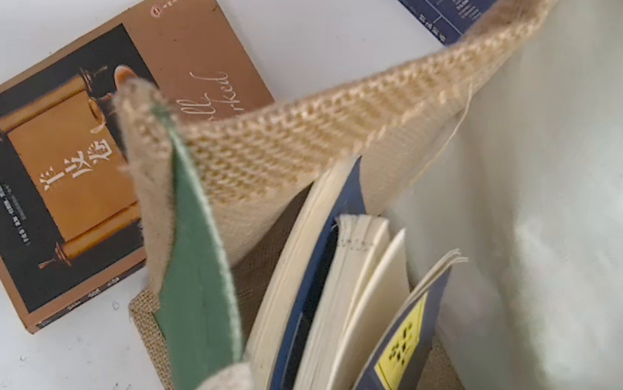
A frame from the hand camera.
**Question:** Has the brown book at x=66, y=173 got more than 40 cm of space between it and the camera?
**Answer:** No

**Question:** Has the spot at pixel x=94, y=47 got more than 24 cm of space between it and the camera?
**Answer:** Yes

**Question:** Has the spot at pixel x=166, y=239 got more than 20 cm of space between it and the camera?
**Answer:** No

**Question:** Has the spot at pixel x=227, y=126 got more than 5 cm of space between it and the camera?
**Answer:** Yes

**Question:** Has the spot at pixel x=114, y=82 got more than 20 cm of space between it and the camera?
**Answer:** Yes

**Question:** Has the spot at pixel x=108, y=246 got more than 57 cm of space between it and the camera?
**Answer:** No

